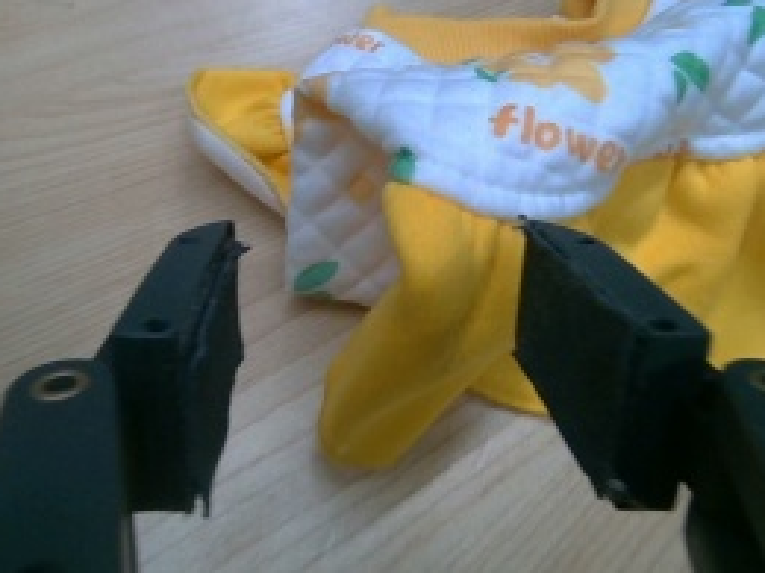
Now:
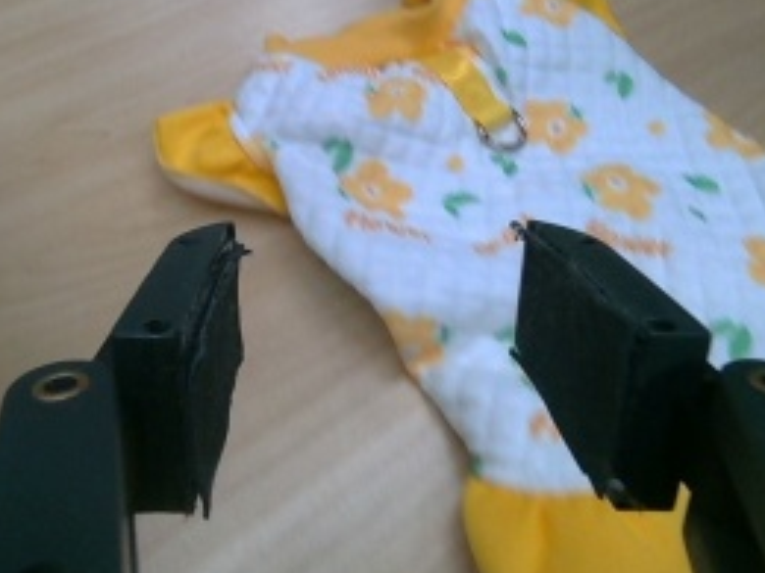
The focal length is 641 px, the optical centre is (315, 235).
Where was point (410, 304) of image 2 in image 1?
hidden
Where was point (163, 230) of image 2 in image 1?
[126, 105]
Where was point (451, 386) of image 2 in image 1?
hidden
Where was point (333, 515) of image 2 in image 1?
[292, 407]
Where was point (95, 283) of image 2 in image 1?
[45, 154]
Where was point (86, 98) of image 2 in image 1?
out of view
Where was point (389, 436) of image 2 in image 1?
hidden
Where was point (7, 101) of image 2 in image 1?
out of view
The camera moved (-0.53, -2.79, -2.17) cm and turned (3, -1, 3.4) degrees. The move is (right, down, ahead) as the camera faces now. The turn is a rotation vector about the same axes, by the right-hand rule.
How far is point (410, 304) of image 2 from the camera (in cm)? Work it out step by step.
Match in image 1: hidden, so can't triangulate
Depth by eye ≈ 20.4 cm
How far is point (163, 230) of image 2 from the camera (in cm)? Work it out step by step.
Match in image 1: (126, 105)
Lens distortion: small
Corrected for the turn = (126, 105) rotated by (-3, 1, -3.4) degrees = (133, 151)
Shift in y = 151 - 230 = -79 px
Pixels from centre = 151 - 235 = -84 px
Depth = (focal length * move down - pixels from centre * move ahead) / shift = (641 * (-2.79) - (-84) * (-2.17)) / (-79) = (-1788.39 - 182.28) / (-79) = -1970.67 / (-79) = 24.9 cm
